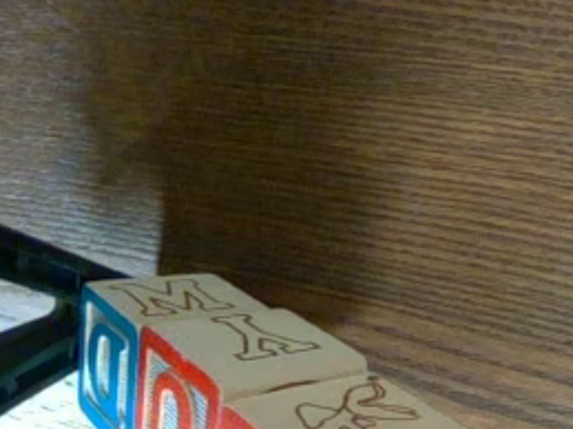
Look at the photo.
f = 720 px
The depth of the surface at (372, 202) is 15.7 centimeters.
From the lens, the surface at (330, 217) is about 16.1 centimeters away.
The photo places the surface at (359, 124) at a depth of 15.6 centimeters.
